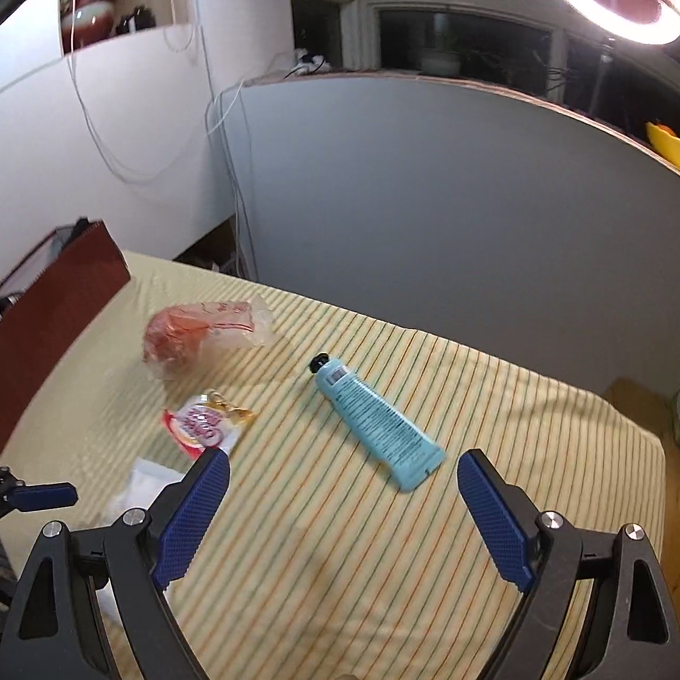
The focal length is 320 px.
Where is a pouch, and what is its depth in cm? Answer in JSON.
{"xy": [145, 487], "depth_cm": 18.0}
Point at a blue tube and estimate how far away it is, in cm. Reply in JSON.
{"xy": [375, 421], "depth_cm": 20.2}
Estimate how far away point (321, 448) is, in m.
0.206
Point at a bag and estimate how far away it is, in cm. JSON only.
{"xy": [194, 338], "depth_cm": 21.9}
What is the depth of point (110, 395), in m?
0.243
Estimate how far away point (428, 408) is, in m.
0.219
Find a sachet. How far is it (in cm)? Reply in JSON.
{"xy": [205, 424], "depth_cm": 20.6}
